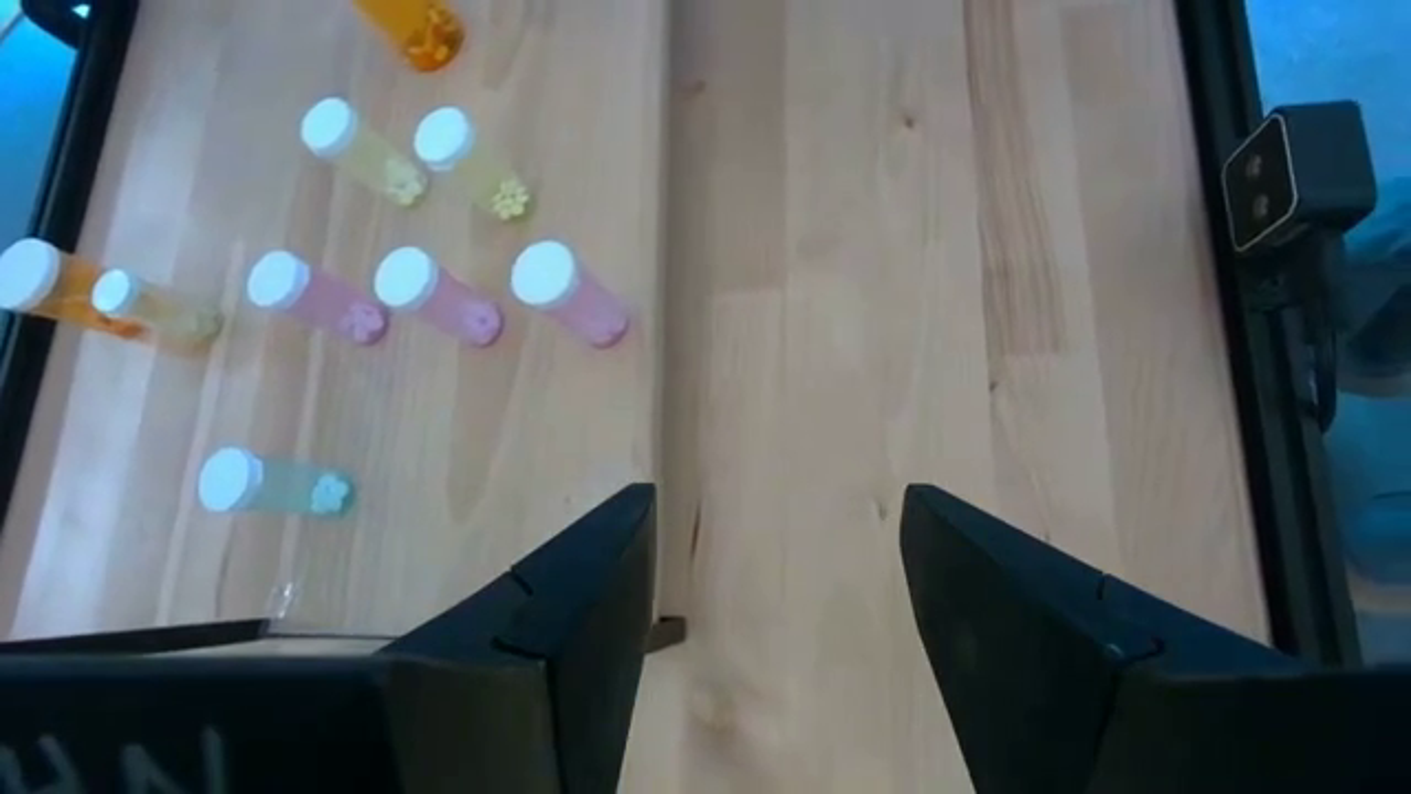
the pink bottle near (556, 287) breadth - 2 cm
the small bottle near (336, 133) camera range - 32 cm
